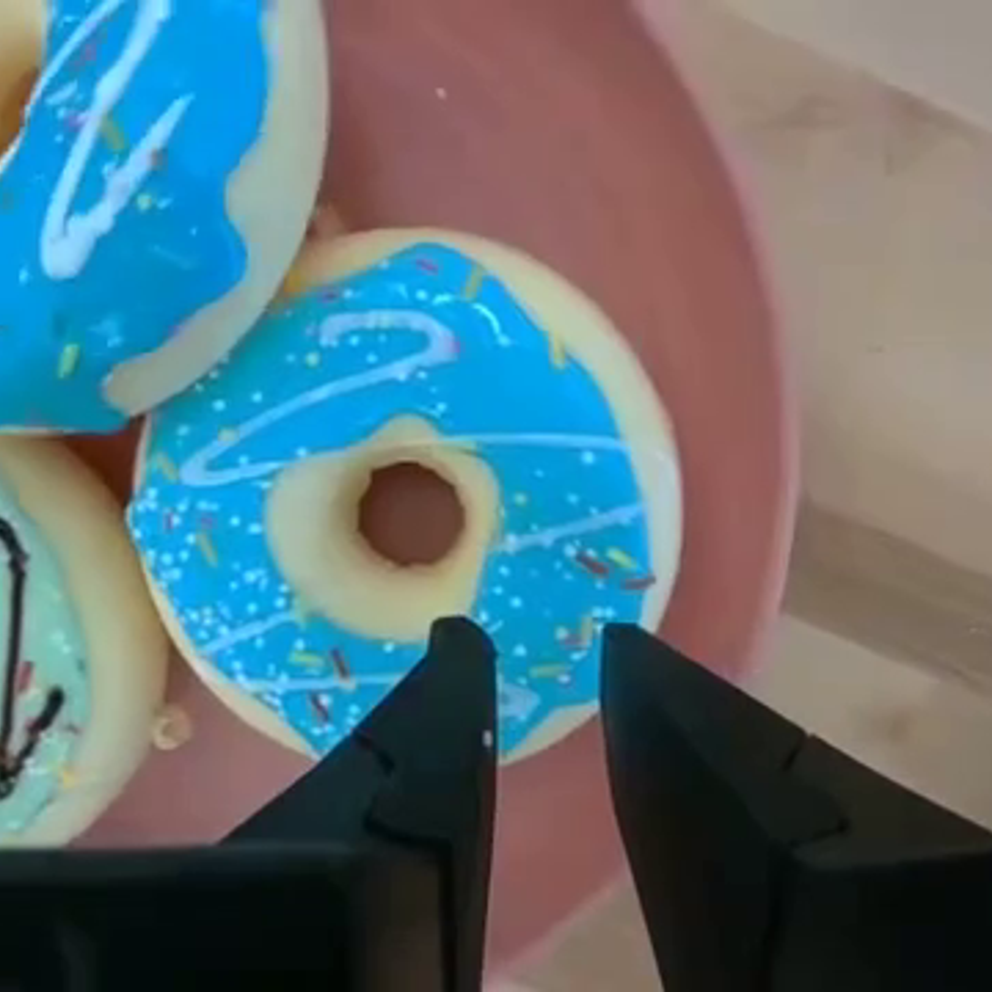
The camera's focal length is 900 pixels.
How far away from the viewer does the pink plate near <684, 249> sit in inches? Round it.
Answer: 5 in
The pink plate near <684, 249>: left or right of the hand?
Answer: Right
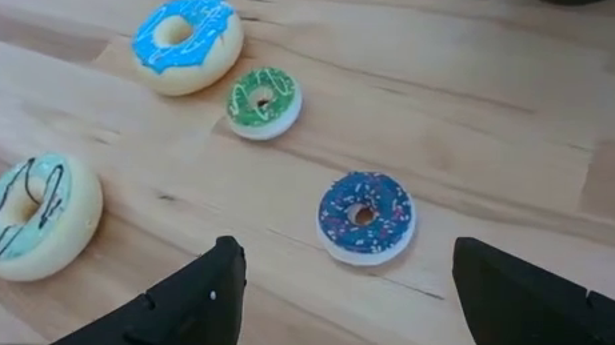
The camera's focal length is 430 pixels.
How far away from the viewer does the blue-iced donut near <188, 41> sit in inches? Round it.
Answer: 12 in
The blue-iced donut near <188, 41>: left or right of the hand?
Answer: Left
